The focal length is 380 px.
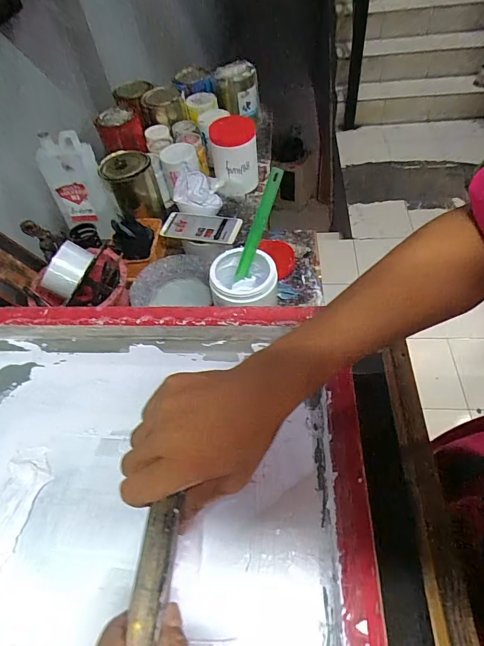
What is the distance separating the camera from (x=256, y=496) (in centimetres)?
35.0

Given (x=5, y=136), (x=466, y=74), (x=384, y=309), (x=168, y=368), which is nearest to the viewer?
(x=384, y=309)

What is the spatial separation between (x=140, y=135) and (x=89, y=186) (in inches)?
9.86

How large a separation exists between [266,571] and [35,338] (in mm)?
381

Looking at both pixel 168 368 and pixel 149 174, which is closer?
pixel 168 368

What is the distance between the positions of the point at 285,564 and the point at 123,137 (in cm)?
93.4

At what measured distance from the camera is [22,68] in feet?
2.632

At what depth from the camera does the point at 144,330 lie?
0.457m

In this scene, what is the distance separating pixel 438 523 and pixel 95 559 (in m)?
0.305

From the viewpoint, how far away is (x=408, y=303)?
0.298 metres

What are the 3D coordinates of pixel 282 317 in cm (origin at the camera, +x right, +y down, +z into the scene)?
(4.7, -0.7, 44.1)

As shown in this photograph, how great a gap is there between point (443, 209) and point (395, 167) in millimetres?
398

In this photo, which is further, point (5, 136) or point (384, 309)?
point (5, 136)

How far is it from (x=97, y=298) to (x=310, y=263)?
15.74 inches

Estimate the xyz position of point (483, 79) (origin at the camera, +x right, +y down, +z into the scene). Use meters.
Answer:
(1.348, -1.354, 2.093)

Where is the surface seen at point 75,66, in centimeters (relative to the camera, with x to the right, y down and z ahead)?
(-43.3, -66.3, 97.4)

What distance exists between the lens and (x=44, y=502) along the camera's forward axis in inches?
14.16

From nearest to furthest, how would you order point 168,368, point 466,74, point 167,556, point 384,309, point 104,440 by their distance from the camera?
1. point 167,556
2. point 384,309
3. point 104,440
4. point 168,368
5. point 466,74

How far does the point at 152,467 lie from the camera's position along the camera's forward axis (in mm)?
257

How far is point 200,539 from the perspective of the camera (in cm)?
32.6

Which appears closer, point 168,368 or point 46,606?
point 46,606

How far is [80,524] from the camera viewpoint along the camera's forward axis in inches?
13.77

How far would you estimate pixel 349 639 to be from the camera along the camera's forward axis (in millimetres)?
265
